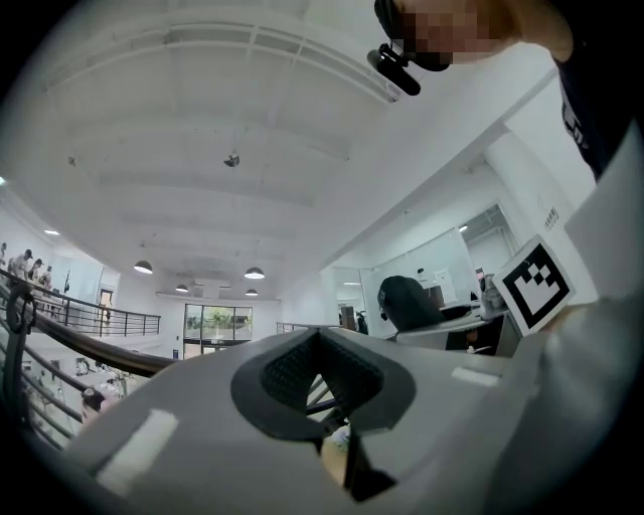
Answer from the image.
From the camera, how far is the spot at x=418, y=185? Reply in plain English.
Estimated at 1.2 metres.
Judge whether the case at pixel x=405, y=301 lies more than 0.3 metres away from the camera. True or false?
false
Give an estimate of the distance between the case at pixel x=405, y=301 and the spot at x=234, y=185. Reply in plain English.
About 3.6 metres.
